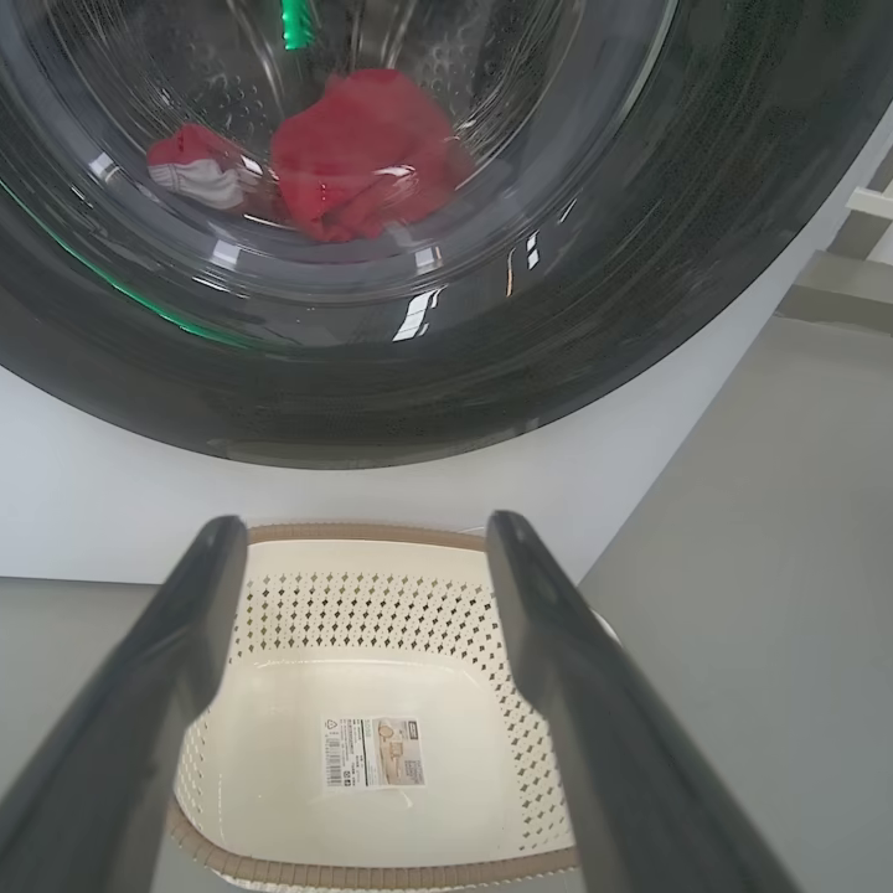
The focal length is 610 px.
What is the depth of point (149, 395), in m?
0.342
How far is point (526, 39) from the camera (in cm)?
31.6
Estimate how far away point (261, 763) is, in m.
0.480
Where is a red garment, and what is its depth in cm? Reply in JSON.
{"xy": [372, 165], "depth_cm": 37.6}
